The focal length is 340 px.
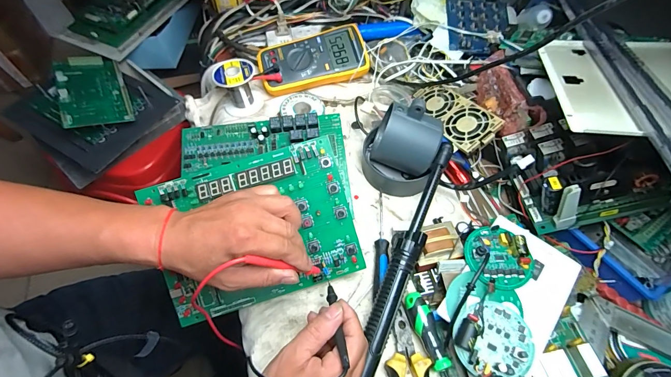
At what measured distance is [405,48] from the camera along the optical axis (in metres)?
0.62

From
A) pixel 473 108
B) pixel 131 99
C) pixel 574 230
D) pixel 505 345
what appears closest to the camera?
pixel 505 345

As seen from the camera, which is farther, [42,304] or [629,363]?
[42,304]

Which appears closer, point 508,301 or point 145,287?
point 508,301

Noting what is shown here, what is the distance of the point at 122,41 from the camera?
786 millimetres

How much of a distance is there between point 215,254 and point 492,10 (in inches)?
23.18

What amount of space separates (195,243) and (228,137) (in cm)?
22.1

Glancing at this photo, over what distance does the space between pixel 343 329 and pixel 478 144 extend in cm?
29.9

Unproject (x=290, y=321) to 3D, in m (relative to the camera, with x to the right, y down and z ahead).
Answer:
(-0.050, 0.149, 0.378)

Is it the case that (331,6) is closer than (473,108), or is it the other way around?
(473,108)

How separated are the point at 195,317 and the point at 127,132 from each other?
1.627 feet

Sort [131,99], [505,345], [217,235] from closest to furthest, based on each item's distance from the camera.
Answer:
[217,235] < [505,345] < [131,99]

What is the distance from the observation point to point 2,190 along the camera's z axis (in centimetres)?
29.9

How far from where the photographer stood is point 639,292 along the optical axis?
36.9cm

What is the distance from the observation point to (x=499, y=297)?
1.160ft

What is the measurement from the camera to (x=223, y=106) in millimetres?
557

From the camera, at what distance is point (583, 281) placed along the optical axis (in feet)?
1.26

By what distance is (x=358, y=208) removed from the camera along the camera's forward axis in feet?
1.53

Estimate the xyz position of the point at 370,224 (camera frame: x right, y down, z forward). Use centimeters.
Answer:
(4.7, 4.9, 45.4)

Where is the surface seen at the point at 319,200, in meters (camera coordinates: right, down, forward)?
(-0.018, 0.013, 0.382)

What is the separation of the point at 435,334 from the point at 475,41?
0.46 metres

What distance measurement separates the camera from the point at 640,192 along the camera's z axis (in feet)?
1.24

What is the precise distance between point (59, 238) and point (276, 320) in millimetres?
221
